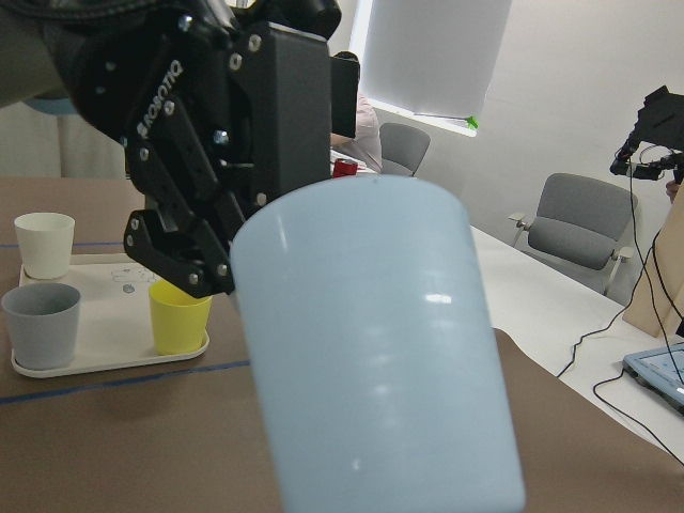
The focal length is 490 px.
[request] I need the actual distance from the point at (586,383) to the point at (3,30), not the on-screen one. Measure in centimeters. Leave out the unit.
[reply] 101.5
[request] I need the actual distance from the point at (158,434) to the point at (442,359), not the on-screen one. Measure in centimeters. Leave out the unit.
[reply] 46.4
[request] I need the actual distance from the point at (189,155) to the point at (642,70), not the on-screen one. Measure in centimeters. Leave out the unit.
[reply] 284.2
[request] Between the point at (642,70) and the point at (442,359), which is nearer the lens?
[reply] point at (442,359)
[request] Compute the depth of the point at (246,184) in camera coordinates. Measure in centimeters. Leave out the unit.
[reply] 19.2
